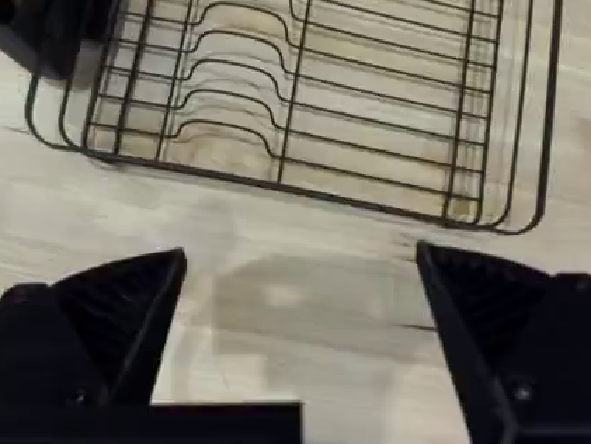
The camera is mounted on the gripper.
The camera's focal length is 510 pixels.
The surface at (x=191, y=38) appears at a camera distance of 19 in.
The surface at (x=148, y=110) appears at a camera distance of 19 in.
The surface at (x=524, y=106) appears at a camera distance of 21 in.
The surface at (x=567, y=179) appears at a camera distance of 21 in.
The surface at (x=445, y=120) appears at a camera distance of 20 in.
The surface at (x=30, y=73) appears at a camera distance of 18 in.
